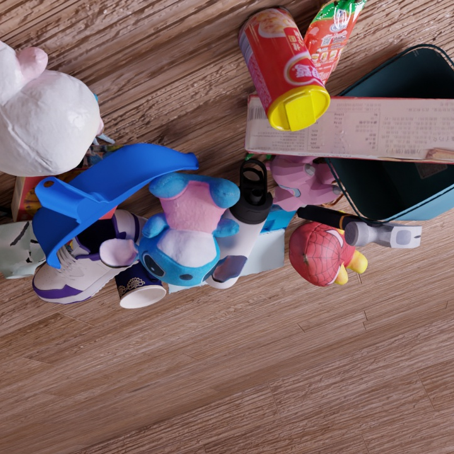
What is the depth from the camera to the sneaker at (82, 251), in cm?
93.2
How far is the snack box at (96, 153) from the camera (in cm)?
78.6
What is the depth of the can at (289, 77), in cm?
63.0
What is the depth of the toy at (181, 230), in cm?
86.0
